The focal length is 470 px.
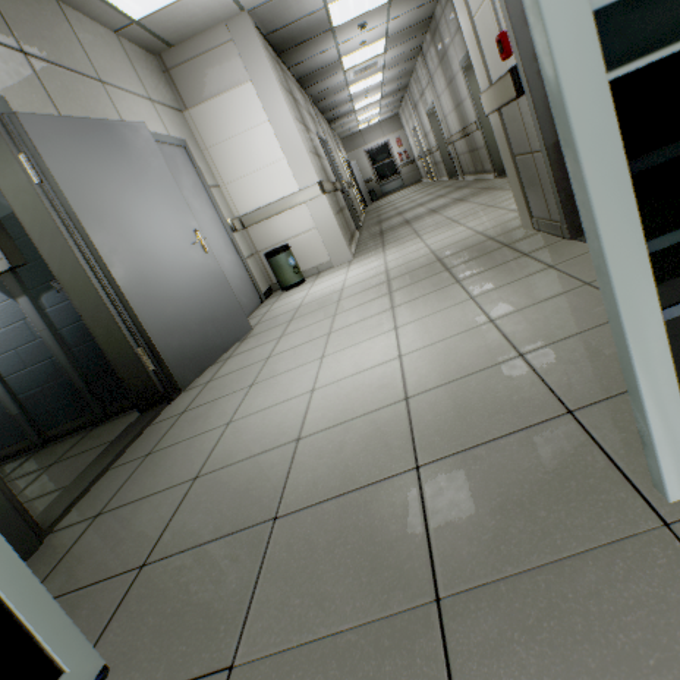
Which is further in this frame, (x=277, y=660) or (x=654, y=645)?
(x=277, y=660)

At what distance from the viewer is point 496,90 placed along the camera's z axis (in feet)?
10.6

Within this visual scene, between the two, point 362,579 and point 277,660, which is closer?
point 277,660

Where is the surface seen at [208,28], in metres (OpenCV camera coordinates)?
(-1.58, -3.85, 5.95)

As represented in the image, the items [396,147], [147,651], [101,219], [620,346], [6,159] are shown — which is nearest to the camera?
[620,346]

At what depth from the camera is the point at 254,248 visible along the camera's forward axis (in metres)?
6.82

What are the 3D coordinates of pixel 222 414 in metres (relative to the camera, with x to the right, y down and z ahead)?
(-0.67, 0.43, 2.81)

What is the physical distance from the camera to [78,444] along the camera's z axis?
357 cm

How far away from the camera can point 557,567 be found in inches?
36.8

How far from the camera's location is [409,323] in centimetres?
287

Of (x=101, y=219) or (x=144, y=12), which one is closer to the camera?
(x=101, y=219)

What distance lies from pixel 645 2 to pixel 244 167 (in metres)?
6.32

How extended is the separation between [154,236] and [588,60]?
3658 mm

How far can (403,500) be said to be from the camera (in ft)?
4.45

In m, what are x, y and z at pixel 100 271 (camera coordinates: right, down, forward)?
(-1.59, -0.46, 3.33)

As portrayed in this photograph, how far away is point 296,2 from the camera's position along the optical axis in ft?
20.2

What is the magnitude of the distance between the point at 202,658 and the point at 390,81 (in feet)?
49.9

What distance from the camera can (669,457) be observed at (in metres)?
0.91

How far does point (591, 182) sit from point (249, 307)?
5290 millimetres

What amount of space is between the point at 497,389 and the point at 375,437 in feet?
1.60

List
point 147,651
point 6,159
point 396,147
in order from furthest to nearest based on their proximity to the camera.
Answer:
point 396,147 > point 6,159 > point 147,651

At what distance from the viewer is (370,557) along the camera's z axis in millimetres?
1209

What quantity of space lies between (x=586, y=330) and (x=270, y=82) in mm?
5716
